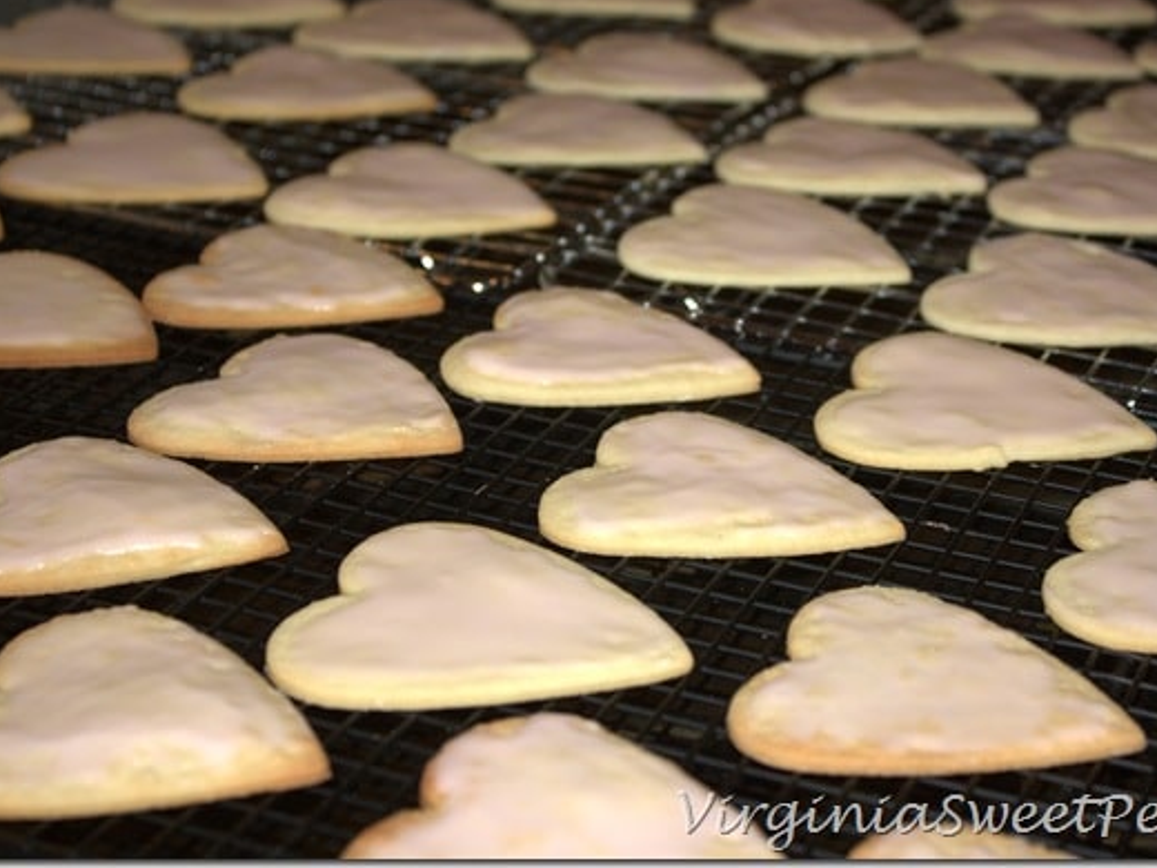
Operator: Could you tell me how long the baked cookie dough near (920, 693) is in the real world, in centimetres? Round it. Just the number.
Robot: 7
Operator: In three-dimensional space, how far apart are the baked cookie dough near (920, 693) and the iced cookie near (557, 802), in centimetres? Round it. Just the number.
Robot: 7
